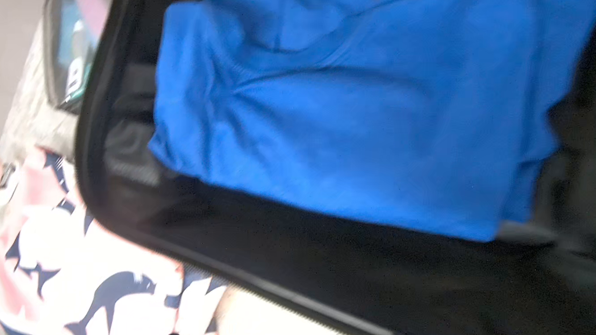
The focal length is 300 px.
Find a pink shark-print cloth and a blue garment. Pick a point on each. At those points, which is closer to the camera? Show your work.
Pink shark-print cloth: at (86, 300), depth ≈ 38.0 cm
Blue garment: at (354, 96), depth ≈ 21.9 cm
Comparison: 21.9 < 38.0
Answer: blue garment
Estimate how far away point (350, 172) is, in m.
0.205
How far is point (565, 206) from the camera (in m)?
0.170
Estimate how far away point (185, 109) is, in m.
0.240
